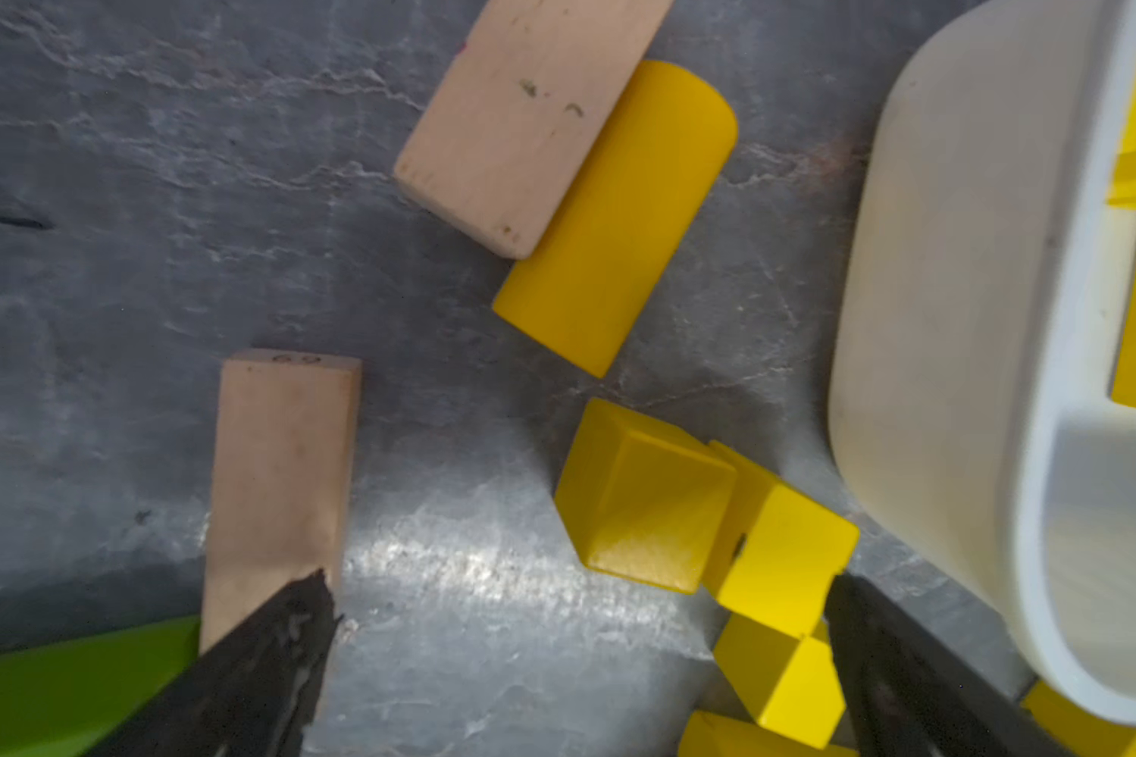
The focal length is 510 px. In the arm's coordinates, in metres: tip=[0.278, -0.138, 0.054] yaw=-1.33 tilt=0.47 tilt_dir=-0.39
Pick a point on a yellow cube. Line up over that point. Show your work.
Yellow cube: pixel (727, 751)
Going straight down, the gripper lands at: (518, 509)
Error right in the picture ≈ 0.054 m
Error up in the picture ≈ -0.066 m
Picture right, in the arm's axes = (cos(yaw), sin(yaw)) = (cos(-1.33), sin(-1.33)) = (0.238, -0.971)
Picture up, in the arm's axes = (-sin(yaw), cos(yaw)) = (0.971, 0.238)
Move = error right * picture right + error up * picture up = 0.054 * (0.238, -0.971) + (-0.066) * (0.971, 0.238) = (-0.051, -0.068) m
Goal = tip + move = (0.278, -0.138) + (-0.051, -0.068) = (0.227, -0.206) m
Distance to move = sqrt((-0.051)^2 + (-0.068)^2) = 0.085 m
Lined up already (within 0.02 m)? 0.085 >= 0.02, so no
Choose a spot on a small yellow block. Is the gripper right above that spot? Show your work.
Small yellow block: pixel (782, 542)
Going straight down, the gripper lands at: (518, 509)
Error right in the picture ≈ 0.056 m
Error up in the picture ≈ -0.001 m
Picture right, in the arm's axes = (cos(yaw), sin(yaw)) = (cos(-1.33), sin(-1.33)) = (0.238, -0.971)
Picture up, in the arm's axes = (-sin(yaw), cos(yaw)) = (0.971, 0.238)
Move = error right * picture right + error up * picture up = 0.056 * (0.238, -0.971) + (-0.001) * (0.971, 0.238) = (0.012, -0.055) m
Goal = tip + move = (0.278, -0.138) + (0.012, -0.055) = (0.290, -0.193) m
Distance to move = sqrt(0.012^2 + (-0.055)^2) = 0.056 m
Lined up (within 0.02 m)? 0.056 >= 0.02, so no
